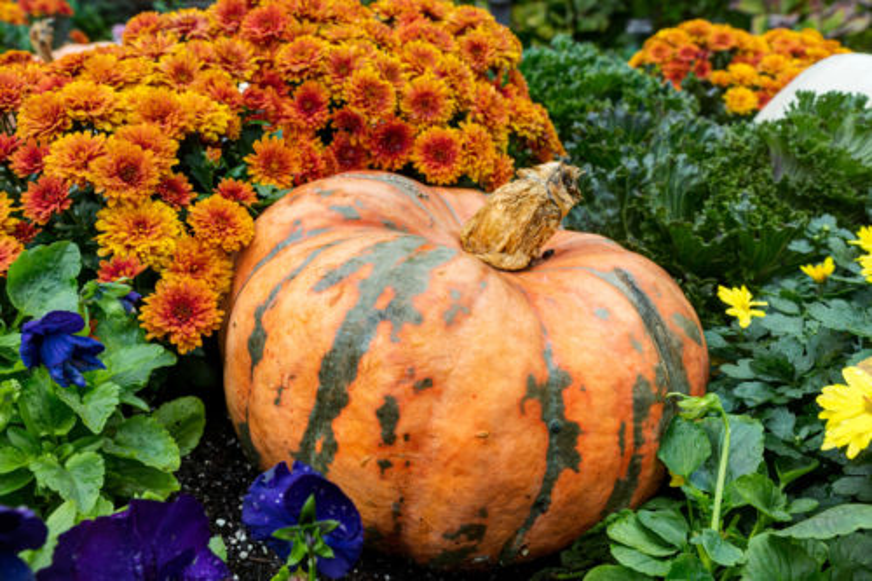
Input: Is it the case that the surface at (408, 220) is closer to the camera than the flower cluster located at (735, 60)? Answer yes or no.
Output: yes
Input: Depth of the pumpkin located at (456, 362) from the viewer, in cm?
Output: about 66.3 cm
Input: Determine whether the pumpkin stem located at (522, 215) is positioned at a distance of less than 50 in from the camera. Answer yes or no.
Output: yes
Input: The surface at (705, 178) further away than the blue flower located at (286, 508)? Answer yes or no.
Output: yes
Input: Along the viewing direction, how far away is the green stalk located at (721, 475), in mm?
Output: about 643 mm
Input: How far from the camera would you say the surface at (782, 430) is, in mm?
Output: about 702 mm
